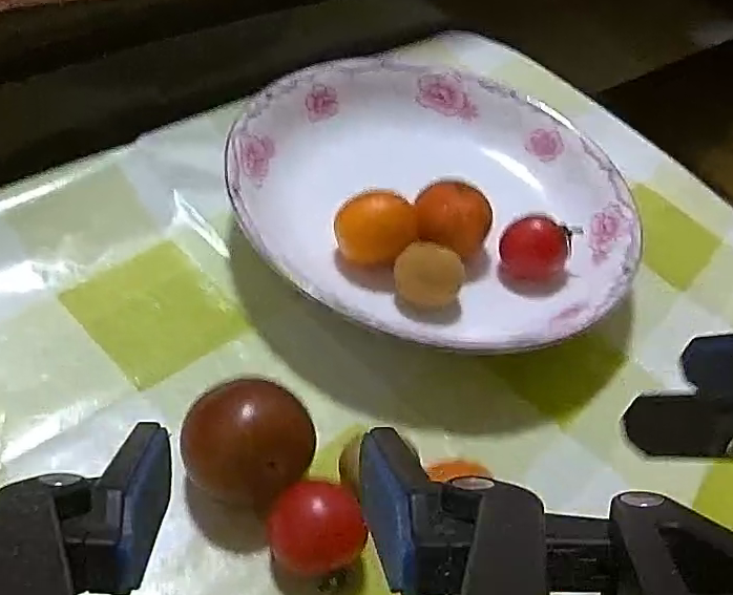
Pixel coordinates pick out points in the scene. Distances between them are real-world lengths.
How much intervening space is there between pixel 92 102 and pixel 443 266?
0.560ft

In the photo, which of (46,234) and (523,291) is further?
(523,291)

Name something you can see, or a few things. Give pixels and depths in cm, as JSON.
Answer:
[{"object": "dark brown-red tomato", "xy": [247, 442], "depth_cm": 22.2}, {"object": "small red tomato", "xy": [315, 526], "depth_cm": 21.6}]

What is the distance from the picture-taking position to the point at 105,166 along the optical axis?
1.070 ft

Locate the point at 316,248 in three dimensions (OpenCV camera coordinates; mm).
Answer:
(-20, -20, 322)

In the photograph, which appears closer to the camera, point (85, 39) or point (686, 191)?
point (85, 39)

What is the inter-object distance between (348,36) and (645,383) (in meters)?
0.241

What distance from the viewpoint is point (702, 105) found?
1.097 m

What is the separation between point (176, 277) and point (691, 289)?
239mm

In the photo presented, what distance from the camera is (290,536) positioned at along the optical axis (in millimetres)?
216

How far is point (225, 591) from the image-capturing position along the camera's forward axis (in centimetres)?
22.3

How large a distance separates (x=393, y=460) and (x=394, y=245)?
0.188 meters

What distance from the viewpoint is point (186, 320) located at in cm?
29.4

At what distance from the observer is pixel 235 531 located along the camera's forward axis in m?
0.238

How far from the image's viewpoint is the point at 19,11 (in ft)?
0.956

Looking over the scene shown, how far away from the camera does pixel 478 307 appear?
31.8 centimetres

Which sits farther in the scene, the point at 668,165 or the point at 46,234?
the point at 668,165

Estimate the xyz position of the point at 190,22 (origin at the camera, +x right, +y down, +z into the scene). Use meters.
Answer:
(-0.081, -0.131, 0.348)
